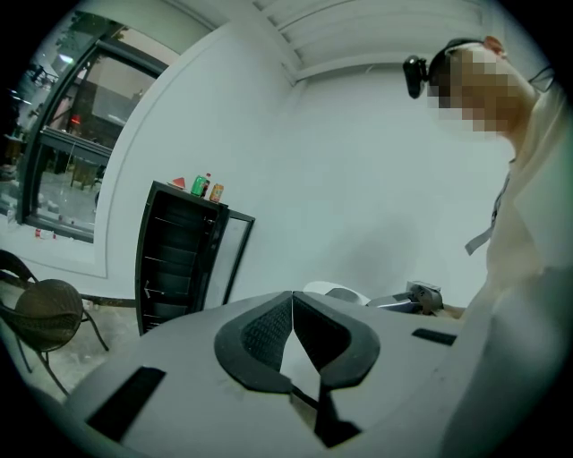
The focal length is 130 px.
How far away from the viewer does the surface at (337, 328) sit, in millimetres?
61 mm
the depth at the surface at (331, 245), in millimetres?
708 mm
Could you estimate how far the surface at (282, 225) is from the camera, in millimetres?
902 mm
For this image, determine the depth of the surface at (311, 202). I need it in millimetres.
825 mm
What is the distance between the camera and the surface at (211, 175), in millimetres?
866 mm
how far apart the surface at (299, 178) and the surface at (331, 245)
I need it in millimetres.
509 mm
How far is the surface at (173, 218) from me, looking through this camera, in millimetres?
678 mm
